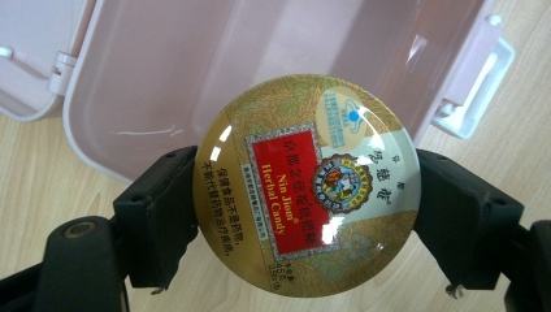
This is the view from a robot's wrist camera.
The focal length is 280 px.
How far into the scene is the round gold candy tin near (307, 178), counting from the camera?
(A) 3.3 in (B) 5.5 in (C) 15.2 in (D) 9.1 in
A
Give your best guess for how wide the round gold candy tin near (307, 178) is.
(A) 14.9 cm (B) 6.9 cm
B
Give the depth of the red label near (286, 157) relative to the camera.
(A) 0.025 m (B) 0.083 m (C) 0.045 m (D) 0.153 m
B
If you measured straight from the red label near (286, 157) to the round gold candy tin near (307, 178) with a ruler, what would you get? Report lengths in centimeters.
0.9 cm
